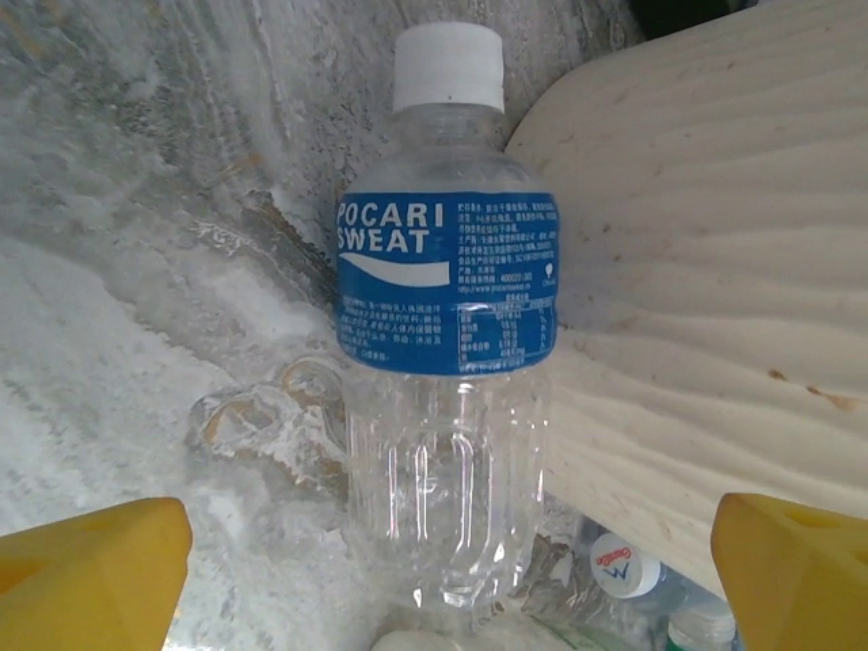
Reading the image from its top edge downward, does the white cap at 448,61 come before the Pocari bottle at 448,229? Yes
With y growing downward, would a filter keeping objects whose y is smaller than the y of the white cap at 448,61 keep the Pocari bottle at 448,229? No
